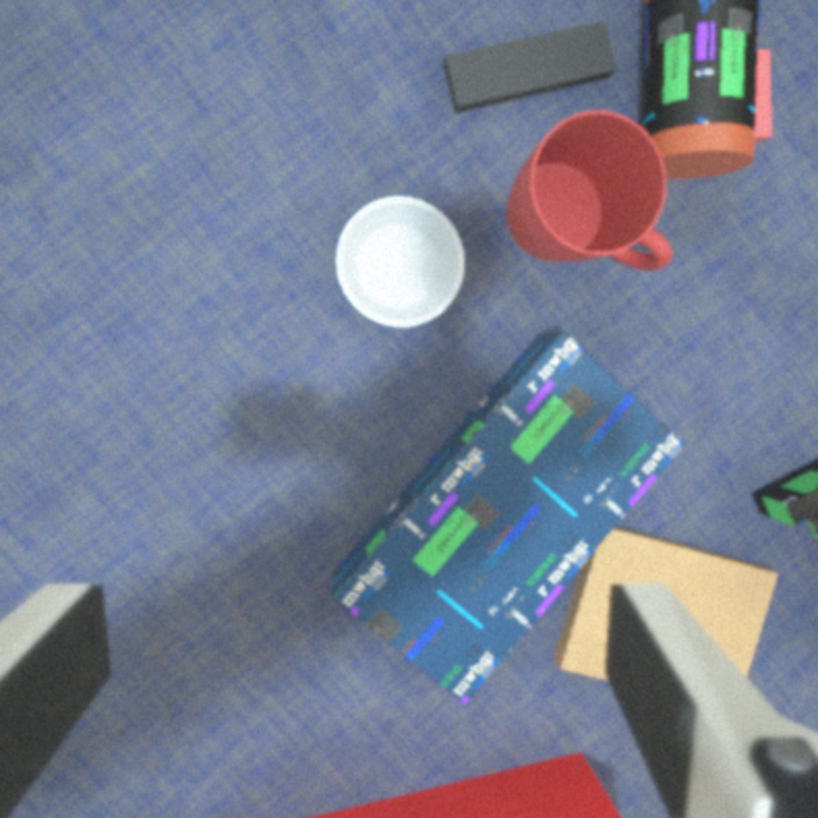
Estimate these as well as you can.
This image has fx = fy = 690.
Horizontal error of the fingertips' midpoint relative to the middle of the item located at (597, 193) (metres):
0.195m
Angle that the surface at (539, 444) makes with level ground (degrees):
0 deg
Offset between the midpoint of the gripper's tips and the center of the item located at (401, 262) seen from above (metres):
0.110m
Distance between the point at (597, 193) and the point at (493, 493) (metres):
0.203m
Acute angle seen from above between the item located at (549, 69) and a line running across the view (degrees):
15 deg
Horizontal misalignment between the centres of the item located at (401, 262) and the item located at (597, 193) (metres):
0.106m
